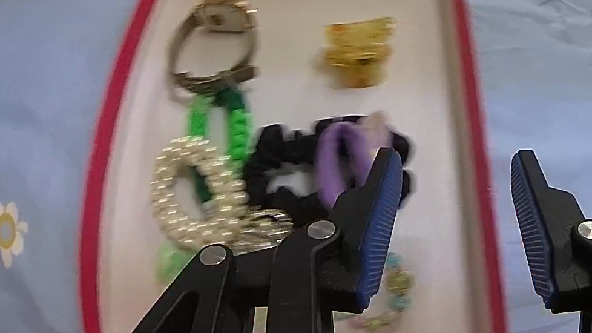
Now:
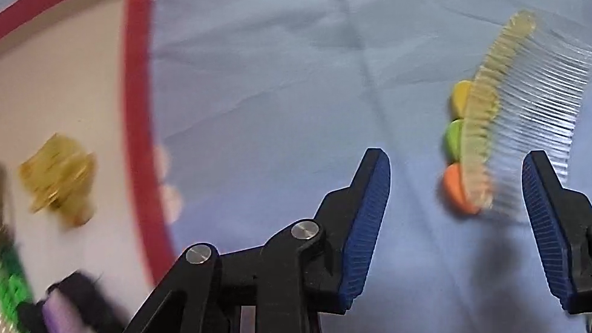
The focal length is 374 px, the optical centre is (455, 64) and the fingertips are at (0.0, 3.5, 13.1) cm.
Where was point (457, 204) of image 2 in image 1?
out of view
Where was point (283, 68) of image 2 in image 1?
[533, 40]
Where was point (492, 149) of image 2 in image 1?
out of view
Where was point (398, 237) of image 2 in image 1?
[588, 138]
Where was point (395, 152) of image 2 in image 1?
[587, 95]
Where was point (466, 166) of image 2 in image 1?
out of view
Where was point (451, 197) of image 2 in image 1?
out of view
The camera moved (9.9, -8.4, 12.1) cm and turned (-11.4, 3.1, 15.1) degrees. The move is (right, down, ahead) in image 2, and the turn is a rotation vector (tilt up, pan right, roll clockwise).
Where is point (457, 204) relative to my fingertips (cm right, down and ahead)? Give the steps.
In image 1: out of view, so can't triangulate
Estimated depth ≈ 12.7 cm
Right of the camera ≈ 0.1 cm
Down from the camera ≈ 5.0 cm
From the fingertips = (right, down, depth) − fingertips = (0.1, 5.0, 12.7) − (0.0, 3.5, 13.1) = (0.1, 1.5, -0.4) cm
Between the fingers? maybe
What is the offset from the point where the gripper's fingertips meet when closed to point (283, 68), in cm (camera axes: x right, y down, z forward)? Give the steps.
In image 1: (533, 40)
Lens distortion: large, but it has little effect on this depth
Corrected for the turn = (533, 40) rotated by (11.4, -3.1, -15.1) degrees = (496, -53)
Shift in x = 496 − 283 = 213 px
Pixels from centre = 496 − 455 = 41 px
Depth = (focal length × move right − pixels from centre × move ahead) ÷ shift = (374 × 9.9 − 41 × 12.1) ÷ 213 = (3702.6 − 496.1) ÷ 213 = 3206.5 ÷ 213 = 15.1 cm
Right of the camera ≈ -7.4 cm
Down from the camera ≈ 0.2 cm
From the fingertips = (right, down, depth) − fingertips = (-7.4, 0.2, 15.1) − (0.0, 3.5, 13.1) = (-7.4, -3.3, 2.0) cm
Between the fingers? no
